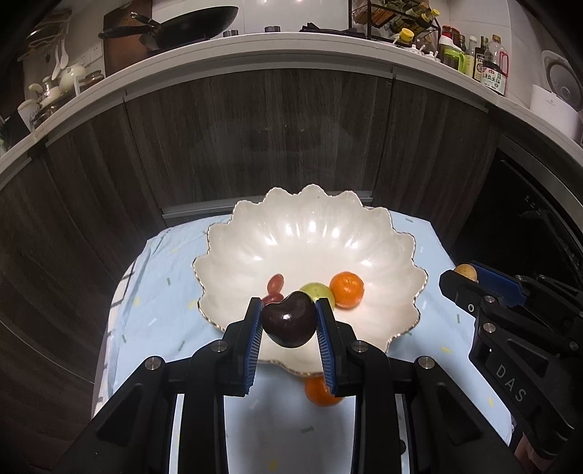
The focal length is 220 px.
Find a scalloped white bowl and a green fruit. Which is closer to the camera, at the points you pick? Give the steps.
Scalloped white bowl: at (308, 236), depth ≈ 36.3 cm
Green fruit: at (319, 290), depth ≈ 25.0 cm
Depths: 25.0 < 36.3
Closer to the camera: green fruit
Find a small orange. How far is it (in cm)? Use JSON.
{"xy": [347, 287], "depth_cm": 26.3}
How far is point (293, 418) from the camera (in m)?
0.191
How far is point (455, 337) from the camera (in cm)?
23.2
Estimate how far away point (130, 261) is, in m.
0.669
